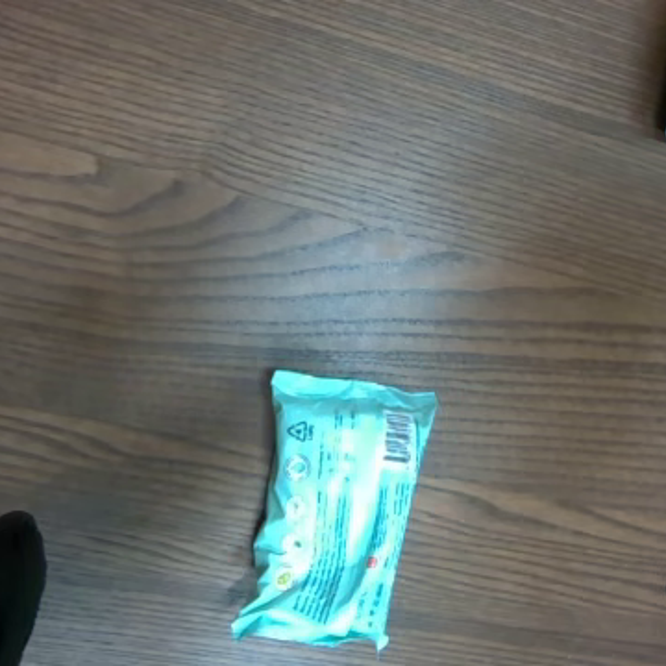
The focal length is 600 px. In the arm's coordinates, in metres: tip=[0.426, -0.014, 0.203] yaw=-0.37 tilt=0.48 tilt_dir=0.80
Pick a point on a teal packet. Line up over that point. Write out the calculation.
Teal packet: at (352, 424)
Going straight down, the gripper lands at: (262, 396)
Offset right in the image ~ 0.041 m
Offset up in the image ~ -0.011 m
Image right, in the arm's axes = (cos(yaw), sin(yaw)) = (cos(-0.37), sin(-0.37)) = (0.932, -0.362)
Image up, in the arm's axes = (-sin(yaw), cos(yaw)) = (0.362, 0.932)
Move = offset right * image right + offset up * image up = 0.041 * (0.932, -0.362) + (-0.011) * (0.362, 0.932) = (0.034, -0.025) m
Target = tip + move = (0.426, -0.014) + (0.034, -0.025) = (0.460, -0.039) m
Distance to move = sqrt(0.034**2 + (-0.025)**2) = 0.042 m
Lined up before moving (within 0.02 m)? 0.042 >= 0.02, so no
